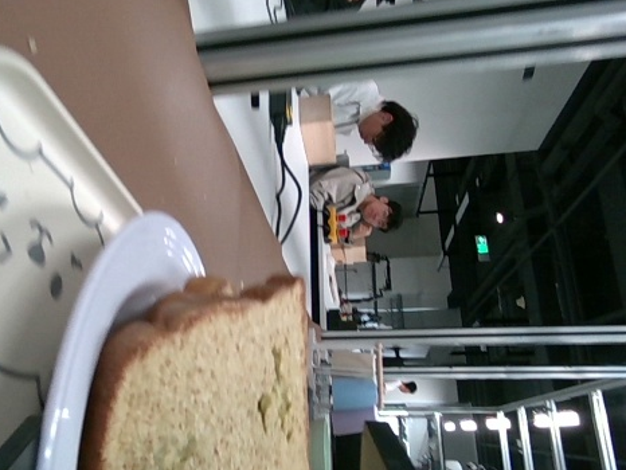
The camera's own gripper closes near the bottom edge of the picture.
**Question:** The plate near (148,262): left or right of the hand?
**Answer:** left

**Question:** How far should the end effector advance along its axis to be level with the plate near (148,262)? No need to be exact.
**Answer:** 0.05 metres

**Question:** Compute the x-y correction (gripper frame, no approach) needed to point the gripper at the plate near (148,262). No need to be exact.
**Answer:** 0.03 metres left, then 0.05 metres up

